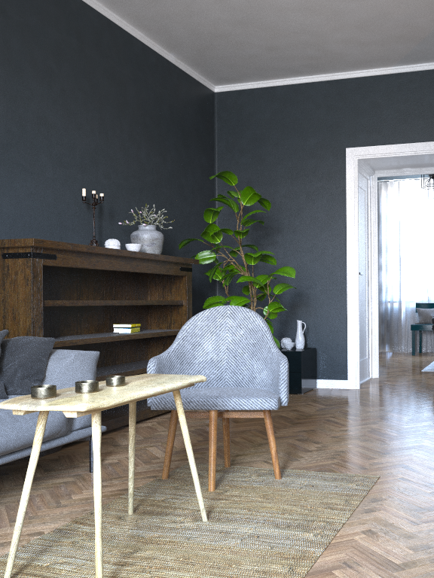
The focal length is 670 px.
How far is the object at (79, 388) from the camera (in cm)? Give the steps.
Edges: (30, 393), (124, 381)
Physical size ~ 30.3 cm
Size in the image = sqrt((124 - 30)**2 + (393 - 381)**2) = 95 px
Depth = focal length * physical size / size in the image = 670 * 30.3 / 95 = 213.7 cm
